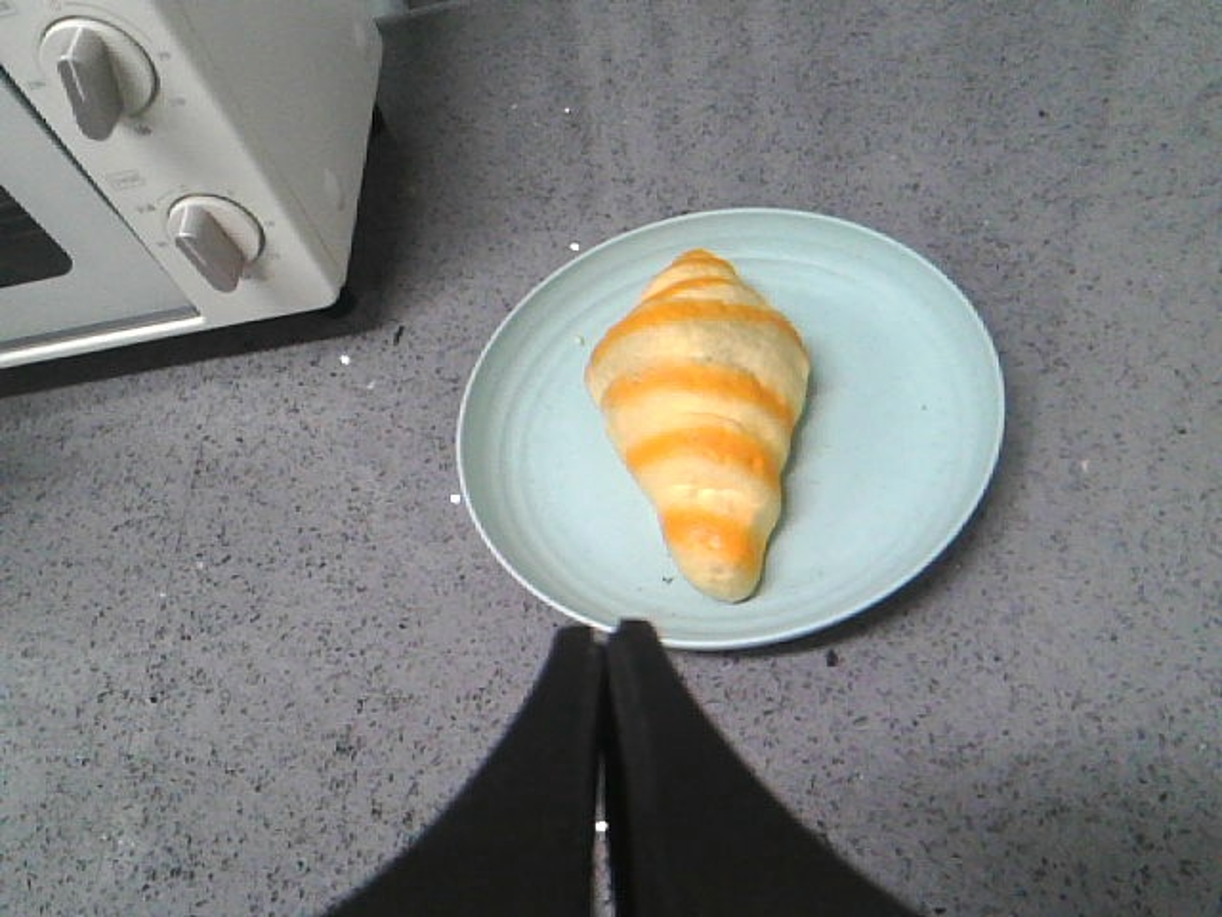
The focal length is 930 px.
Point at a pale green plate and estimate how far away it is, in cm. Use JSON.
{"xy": [917, 402], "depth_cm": 35.5}
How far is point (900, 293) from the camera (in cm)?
37.3
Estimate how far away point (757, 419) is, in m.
0.328
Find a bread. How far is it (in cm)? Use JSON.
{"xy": [705, 419], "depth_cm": 32.4}
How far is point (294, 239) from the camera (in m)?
0.389
